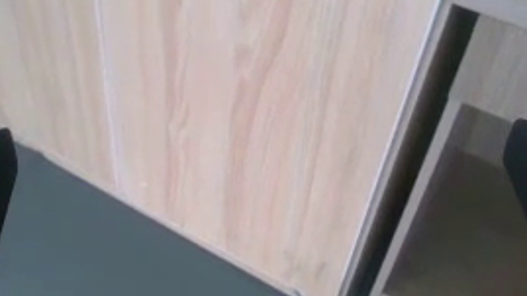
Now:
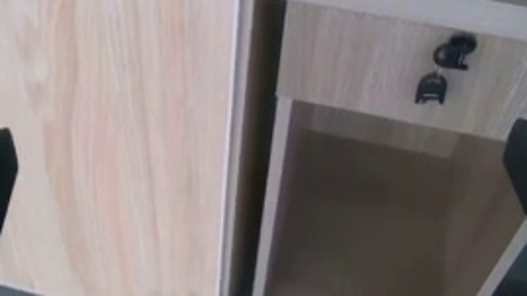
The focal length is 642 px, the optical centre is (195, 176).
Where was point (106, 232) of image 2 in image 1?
[263, 188]
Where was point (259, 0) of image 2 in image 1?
[455, 9]
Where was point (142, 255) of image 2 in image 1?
[288, 216]
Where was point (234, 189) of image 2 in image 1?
[387, 172]
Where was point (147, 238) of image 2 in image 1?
[298, 201]
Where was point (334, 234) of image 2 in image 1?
[464, 248]
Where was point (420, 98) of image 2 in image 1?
out of view
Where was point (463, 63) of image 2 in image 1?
out of view
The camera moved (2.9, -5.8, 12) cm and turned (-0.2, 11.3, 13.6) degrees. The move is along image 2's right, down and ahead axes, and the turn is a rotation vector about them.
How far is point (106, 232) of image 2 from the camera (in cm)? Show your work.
Same point in image 1: (263, 188)
Lens distortion: small
Corrected for the turn = (263, 188) rotated by (0.2, -11.3, -13.6) degrees = (138, 184)
Parallax in y = 184 − 232 = -48 px
Pixels from centre = 184 − 176 = 8 px
Depth = (focal length × move down − pixels from centre × move ahead) ÷ parallax = (642 × (-5.8) − 8 × 12) ÷ (-48) = (-3723.6 − 96) ÷ (-48) = -3819.6 ÷ (-48) = 79.6 cm
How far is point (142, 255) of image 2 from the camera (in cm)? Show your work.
Same point in image 1: (288, 216)
Lens distortion: small
Corrected for the turn = (288, 216) rotated by (0.2, -11.3, -13.6) degrees = (168, 206)
Parallax in y = 206 − 255 = -49 px
Pixels from centre = 206 − 176 = 30 px
Depth = (focal length × move down − pixels from centre × move ahead) ÷ parallax = (642 × (-5.8) − 30 × 12) ÷ (-49) = (-3723.6 − 360) ÷ (-49) = -4083.6 ÷ (-49) = 83.3 cm
